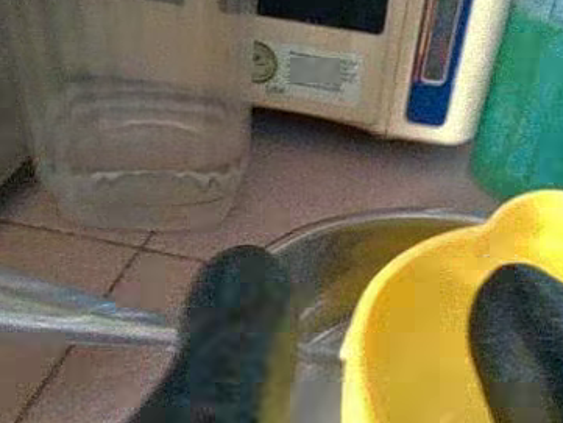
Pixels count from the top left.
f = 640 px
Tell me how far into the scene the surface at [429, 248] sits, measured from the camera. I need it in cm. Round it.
The camera is 16 cm from the surface at [429, 248].
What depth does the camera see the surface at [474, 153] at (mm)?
293 mm from the camera.
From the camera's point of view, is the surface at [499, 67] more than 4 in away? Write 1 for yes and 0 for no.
1
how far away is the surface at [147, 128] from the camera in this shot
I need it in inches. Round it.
10 in from the camera.
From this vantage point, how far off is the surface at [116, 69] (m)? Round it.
It's roughly 0.24 m from the lens.
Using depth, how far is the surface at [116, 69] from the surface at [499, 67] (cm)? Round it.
roughly 16 cm
